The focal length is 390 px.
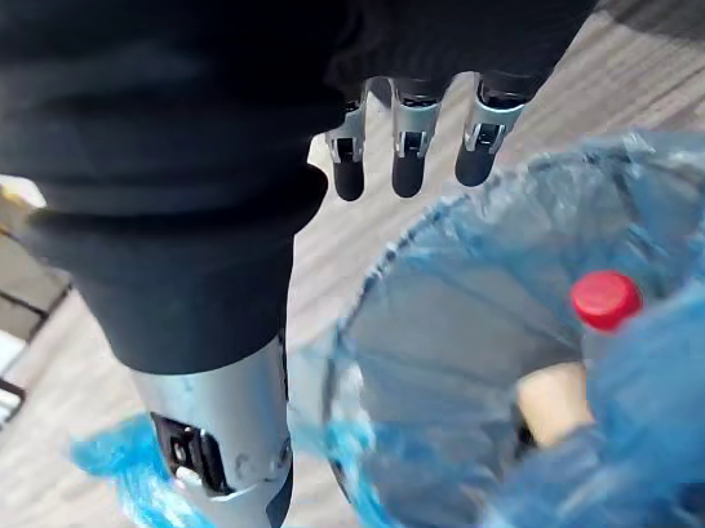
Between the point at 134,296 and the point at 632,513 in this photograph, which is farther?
the point at 632,513

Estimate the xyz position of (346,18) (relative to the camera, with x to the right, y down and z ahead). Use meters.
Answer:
(-0.001, -0.034, 0.055)

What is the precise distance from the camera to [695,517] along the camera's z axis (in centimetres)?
12.8

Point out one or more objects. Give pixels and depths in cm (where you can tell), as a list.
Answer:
- red cap [604, 298]
- blue bag [669, 373]: 12.6 cm
- tan paper cup [551, 400]

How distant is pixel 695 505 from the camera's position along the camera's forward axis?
0.128 meters

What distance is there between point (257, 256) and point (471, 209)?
0.258 metres

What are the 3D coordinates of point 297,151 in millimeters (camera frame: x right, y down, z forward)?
(-9, -18, 63)

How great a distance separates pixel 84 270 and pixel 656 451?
16.2cm

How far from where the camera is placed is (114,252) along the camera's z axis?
5.6 centimetres

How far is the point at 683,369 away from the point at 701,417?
1.5cm

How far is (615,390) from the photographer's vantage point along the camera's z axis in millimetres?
129

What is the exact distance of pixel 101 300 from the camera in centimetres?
6.5

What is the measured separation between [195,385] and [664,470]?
144mm

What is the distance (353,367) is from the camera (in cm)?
28.3

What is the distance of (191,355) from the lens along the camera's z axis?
77mm

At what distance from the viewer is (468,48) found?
0.073 meters

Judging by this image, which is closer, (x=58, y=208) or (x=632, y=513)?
(x=58, y=208)
